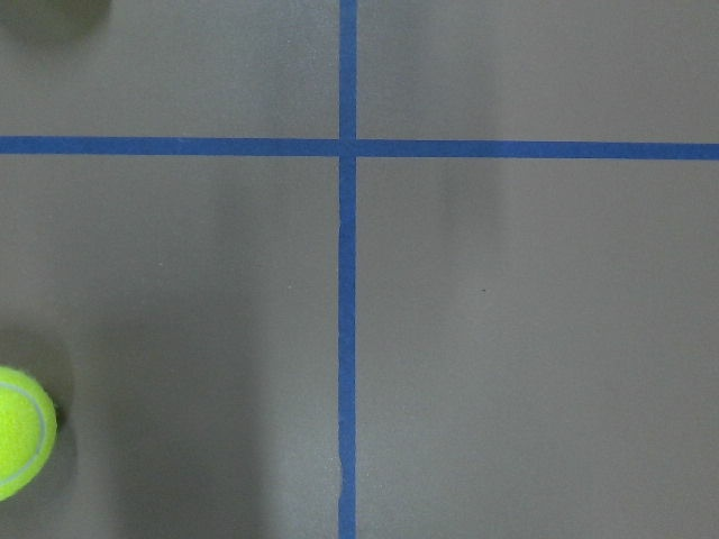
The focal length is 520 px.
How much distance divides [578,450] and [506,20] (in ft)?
0.871

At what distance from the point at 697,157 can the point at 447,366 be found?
0.202 metres

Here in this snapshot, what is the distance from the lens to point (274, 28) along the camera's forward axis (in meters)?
0.302

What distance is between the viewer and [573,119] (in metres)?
0.314

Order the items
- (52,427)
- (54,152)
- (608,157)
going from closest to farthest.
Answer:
(52,427) < (54,152) < (608,157)

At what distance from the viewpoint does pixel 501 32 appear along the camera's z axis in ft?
1.017

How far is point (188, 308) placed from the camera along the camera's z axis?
0.302 metres

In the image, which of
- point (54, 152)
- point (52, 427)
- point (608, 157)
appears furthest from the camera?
point (608, 157)

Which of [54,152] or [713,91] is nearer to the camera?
[54,152]

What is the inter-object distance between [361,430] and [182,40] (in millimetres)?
251

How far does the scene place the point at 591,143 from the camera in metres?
0.315

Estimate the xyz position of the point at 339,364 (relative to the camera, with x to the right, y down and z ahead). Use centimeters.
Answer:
(-1.2, 5.8, 30.9)

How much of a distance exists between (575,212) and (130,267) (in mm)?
266

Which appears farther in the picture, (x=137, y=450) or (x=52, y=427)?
(x=137, y=450)

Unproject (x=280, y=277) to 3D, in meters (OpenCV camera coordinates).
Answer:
(-0.047, 0.006, 0.305)

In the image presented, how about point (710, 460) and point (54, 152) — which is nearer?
point (54, 152)

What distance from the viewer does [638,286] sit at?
319 millimetres

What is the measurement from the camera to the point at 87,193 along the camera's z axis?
29.7 centimetres

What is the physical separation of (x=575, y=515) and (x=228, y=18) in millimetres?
365

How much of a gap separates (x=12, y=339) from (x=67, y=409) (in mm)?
51

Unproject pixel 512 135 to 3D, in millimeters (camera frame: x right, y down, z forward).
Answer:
(92, -80, 312)

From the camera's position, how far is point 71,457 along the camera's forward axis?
30.0cm

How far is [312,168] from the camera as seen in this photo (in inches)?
12.00
